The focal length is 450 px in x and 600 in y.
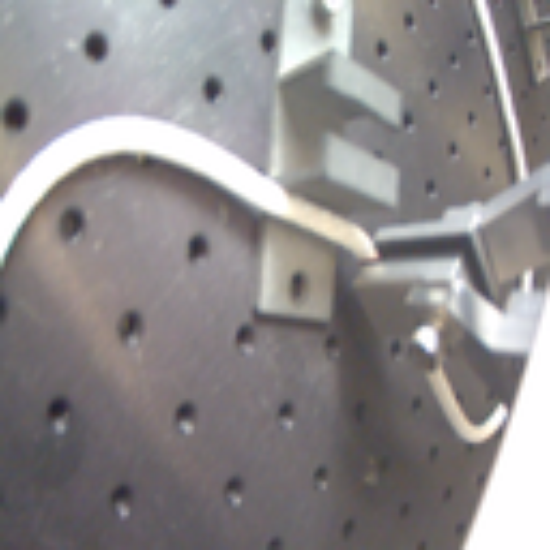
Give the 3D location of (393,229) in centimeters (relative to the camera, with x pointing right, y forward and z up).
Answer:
(3.5, 13.7, 1.1)

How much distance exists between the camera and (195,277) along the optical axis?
4.68 inches

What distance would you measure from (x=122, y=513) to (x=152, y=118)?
0.255 ft

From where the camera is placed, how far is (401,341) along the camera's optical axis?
173mm

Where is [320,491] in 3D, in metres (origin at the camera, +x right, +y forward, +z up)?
(0.014, 0.147, -0.055)

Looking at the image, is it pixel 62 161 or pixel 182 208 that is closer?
pixel 62 161

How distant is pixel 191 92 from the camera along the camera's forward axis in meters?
0.116

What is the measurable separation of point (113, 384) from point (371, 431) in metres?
0.096

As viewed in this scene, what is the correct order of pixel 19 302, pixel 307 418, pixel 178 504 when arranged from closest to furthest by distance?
pixel 19 302 < pixel 178 504 < pixel 307 418

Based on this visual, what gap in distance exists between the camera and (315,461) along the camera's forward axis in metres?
0.145

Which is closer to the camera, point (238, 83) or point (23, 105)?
point (23, 105)

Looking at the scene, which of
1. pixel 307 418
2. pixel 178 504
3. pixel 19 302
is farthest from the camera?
pixel 307 418

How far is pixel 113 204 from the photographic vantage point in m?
0.105

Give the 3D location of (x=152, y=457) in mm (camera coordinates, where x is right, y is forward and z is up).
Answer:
(-33, 112, -35)

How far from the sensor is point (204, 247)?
0.124 m

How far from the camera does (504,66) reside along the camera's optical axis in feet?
0.754

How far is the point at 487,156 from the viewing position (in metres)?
0.213

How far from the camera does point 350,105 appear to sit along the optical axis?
0.393 feet

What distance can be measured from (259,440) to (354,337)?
4.5 cm

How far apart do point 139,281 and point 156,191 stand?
18 millimetres

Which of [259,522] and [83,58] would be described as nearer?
[83,58]

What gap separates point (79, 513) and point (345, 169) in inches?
3.71

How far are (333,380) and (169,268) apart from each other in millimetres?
64
